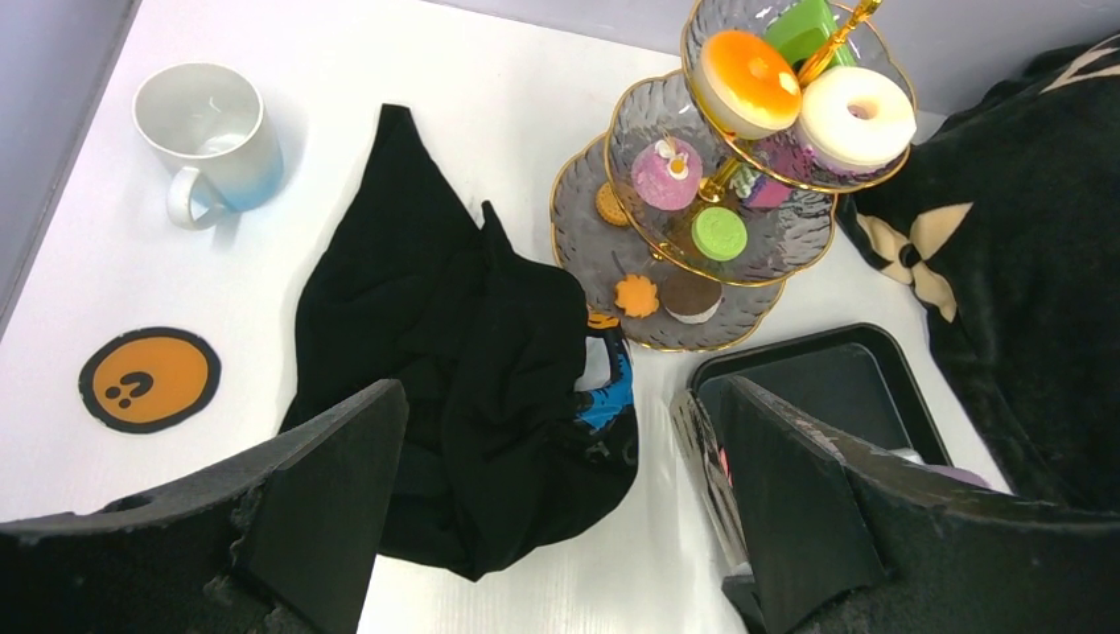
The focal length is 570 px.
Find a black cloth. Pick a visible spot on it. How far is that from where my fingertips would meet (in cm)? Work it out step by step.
Where the fingertips would meet: at (561, 390), depth ≈ 14.9 cm
Black cloth: at (464, 344), depth ≈ 42.7 cm
Forward = object depth - fingertip depth = 42.7 - 14.9 = 27.8 cm
Right of the fingertips ≈ -7.7 cm
Down from the fingertips ≈ 0.0 cm
Straight-line distance = sqrt(forward^2 + right^2 + down^2) = sqrt(27.8^2 + (-7.7)^2 + 0.0^2) = 28.8 cm
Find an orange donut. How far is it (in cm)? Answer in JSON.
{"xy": [746, 77], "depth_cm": 32.1}
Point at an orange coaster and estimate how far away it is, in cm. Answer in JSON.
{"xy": [148, 377], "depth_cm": 42.9}
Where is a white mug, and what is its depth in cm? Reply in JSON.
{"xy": [213, 132], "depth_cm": 47.3}
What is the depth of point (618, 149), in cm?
43.7
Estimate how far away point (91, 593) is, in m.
0.052
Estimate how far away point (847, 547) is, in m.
0.082
